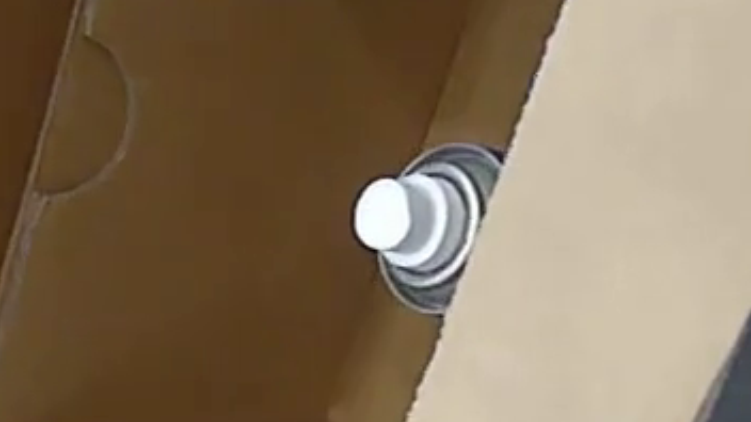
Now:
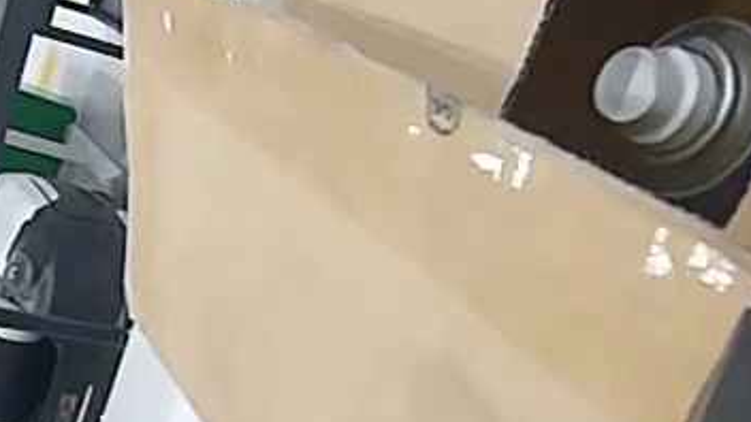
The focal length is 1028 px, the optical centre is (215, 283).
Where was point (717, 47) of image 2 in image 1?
[458, 171]
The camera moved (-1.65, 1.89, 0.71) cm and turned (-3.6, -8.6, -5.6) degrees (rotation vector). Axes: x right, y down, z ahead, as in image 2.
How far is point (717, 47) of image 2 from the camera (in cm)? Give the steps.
In image 1: (458, 171)
Lens distortion: too large to triangulate
Depth by eye ≈ 21.2 cm
